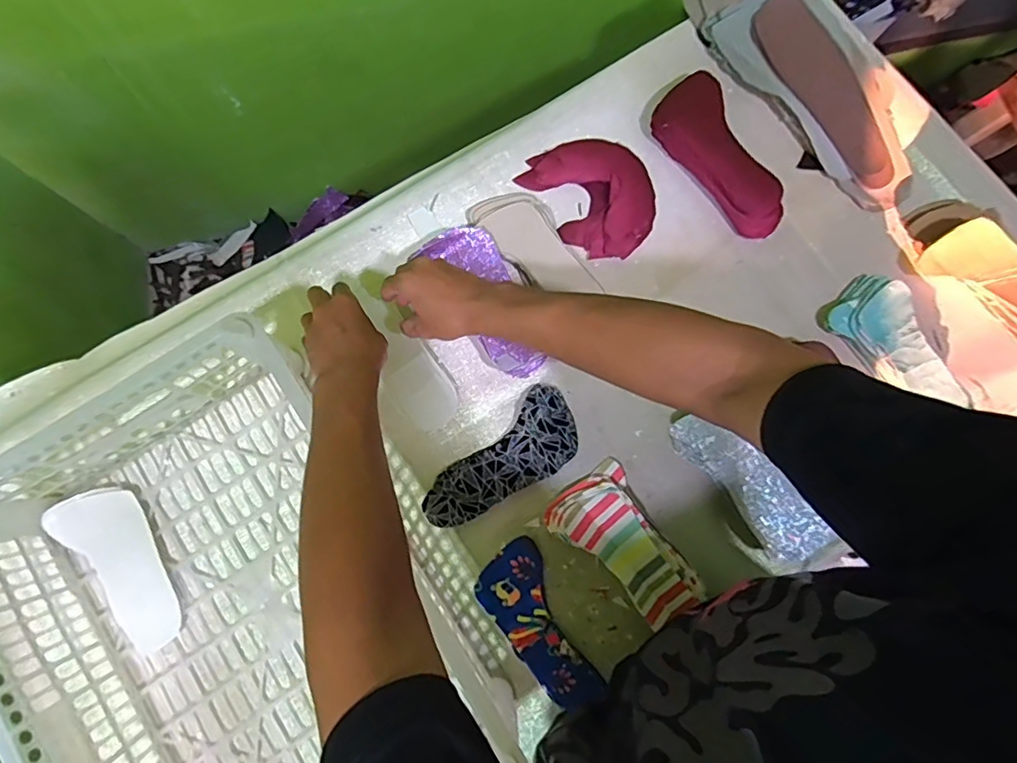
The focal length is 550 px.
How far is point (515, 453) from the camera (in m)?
0.58
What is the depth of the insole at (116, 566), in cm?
55.8
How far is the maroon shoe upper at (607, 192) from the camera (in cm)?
65.7
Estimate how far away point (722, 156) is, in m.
0.64
